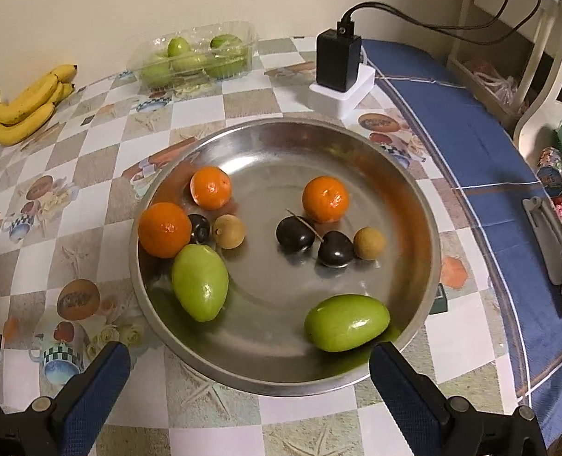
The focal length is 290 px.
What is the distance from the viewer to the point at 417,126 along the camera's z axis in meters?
0.313

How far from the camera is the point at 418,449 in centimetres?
5.9

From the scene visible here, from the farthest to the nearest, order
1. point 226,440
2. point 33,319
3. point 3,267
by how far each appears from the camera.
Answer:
point 3,267 → point 33,319 → point 226,440

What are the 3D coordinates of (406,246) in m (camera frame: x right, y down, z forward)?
(0.101, 0.012, 0.214)

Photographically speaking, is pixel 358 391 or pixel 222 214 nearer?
pixel 358 391

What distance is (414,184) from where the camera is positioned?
21.9 centimetres

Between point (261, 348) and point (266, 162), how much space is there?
170 millimetres

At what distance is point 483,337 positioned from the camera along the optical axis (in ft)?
0.593

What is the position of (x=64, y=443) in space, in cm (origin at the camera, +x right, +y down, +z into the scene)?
(-5.6, 5.5, 4.1)

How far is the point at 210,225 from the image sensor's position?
0.234 metres

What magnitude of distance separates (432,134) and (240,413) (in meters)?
0.357

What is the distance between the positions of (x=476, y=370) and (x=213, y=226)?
244 millimetres

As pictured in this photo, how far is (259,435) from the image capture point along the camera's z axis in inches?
5.88

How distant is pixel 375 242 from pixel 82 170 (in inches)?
13.07

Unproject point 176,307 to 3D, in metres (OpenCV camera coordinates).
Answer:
(-0.074, 0.056, 0.186)

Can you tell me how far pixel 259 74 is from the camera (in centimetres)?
37.1

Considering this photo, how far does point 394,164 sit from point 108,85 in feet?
1.605

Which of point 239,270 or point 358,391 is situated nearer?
point 358,391

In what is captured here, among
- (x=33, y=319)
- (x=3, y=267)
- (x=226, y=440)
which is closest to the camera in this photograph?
(x=226, y=440)

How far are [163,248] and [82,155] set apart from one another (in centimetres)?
23.8

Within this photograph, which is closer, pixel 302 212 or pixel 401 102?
pixel 302 212

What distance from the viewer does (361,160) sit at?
251 mm

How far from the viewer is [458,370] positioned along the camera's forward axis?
0.554ft
